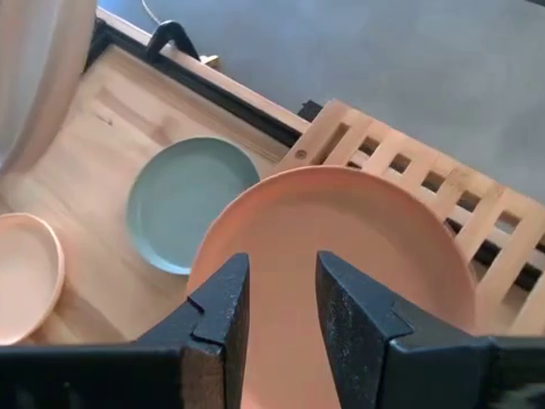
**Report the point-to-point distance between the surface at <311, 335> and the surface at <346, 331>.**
7.4 inches.

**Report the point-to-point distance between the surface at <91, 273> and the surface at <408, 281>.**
16.0 inches.

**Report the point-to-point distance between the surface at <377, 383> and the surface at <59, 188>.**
22.9 inches.

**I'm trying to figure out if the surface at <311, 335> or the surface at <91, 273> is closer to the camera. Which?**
The surface at <311, 335>.

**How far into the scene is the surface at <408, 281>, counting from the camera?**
10.1 inches.

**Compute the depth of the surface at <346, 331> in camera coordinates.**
3.1 inches.

